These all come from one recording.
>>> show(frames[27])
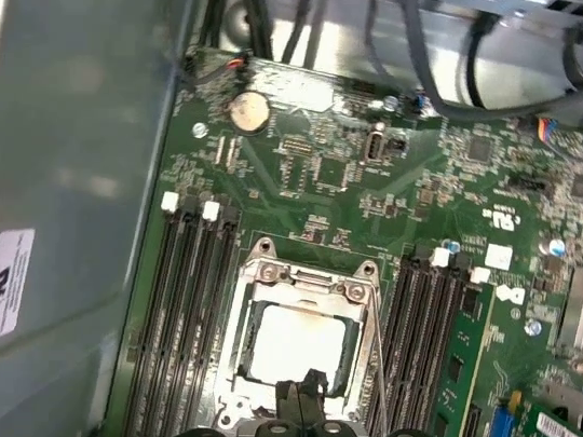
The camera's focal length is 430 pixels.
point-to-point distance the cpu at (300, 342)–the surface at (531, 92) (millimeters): 190
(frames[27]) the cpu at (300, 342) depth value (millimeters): 217
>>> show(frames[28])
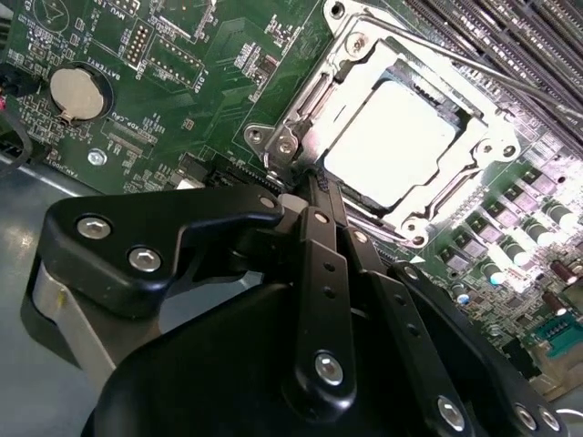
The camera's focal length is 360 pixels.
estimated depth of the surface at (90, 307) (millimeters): 70
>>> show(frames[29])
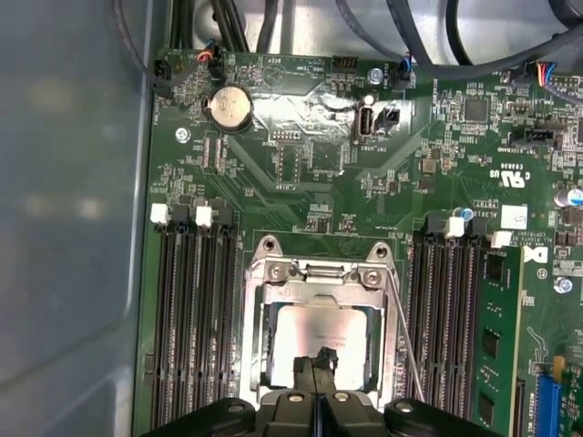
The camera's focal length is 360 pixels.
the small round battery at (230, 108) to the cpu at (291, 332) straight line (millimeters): 113
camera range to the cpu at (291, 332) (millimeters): 173
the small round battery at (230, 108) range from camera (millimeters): 176
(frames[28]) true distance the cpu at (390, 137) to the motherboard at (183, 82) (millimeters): 85
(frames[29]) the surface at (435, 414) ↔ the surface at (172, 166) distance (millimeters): 153
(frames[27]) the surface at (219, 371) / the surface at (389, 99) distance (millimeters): 169
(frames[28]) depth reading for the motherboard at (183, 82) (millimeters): 142
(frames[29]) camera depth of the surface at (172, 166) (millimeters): 182
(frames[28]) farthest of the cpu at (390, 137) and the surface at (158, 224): cpu at (390, 137)
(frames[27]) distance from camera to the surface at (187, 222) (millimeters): 215
